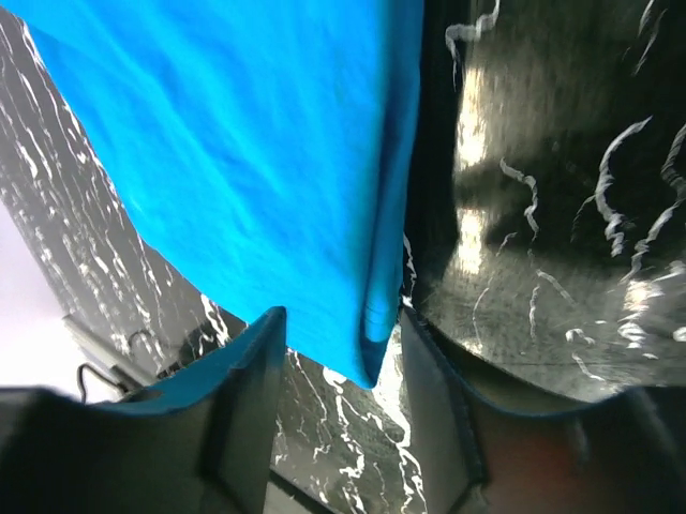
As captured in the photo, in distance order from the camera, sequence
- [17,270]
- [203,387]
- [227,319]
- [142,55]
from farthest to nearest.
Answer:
[17,270], [227,319], [142,55], [203,387]

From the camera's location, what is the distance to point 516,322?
16.4cm

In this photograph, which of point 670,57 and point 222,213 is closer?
point 670,57

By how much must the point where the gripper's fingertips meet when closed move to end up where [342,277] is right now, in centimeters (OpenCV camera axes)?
(0.0, -1.3, 1.3)

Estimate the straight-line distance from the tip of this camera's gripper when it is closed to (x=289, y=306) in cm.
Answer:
5.6

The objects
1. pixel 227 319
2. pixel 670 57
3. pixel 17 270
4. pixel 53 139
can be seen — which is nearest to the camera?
pixel 670 57

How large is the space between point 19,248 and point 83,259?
11.62 inches

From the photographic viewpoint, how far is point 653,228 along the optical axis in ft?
0.39

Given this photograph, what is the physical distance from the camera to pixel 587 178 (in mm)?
125

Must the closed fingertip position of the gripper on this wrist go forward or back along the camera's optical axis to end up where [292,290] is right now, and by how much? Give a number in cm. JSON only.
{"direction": "forward", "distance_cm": 4.2}

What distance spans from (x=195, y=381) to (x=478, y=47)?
4.79 inches

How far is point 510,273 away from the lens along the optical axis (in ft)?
0.51

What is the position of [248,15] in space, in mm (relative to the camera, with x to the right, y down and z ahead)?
(-32, -79, 133)

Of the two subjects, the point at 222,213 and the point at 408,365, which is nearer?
the point at 408,365

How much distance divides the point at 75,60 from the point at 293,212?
0.539 ft

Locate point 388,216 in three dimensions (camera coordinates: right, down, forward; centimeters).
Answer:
(1.5, -1.6, 14.9)

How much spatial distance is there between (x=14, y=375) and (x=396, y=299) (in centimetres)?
88.4

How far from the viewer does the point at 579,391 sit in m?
0.16

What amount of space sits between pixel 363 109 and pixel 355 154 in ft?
0.05

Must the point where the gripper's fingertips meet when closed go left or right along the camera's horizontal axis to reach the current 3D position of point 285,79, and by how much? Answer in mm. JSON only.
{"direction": "left", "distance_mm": 18}

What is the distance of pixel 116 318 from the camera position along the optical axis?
1.780ft

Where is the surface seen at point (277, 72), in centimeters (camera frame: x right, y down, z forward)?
(-2.3, -6.2, 13.7)

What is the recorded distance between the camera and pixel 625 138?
0.375 feet

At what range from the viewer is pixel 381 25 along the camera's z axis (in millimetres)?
112

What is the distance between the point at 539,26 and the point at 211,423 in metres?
0.13

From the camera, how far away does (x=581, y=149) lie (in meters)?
0.12

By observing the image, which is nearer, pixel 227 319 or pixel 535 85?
pixel 535 85
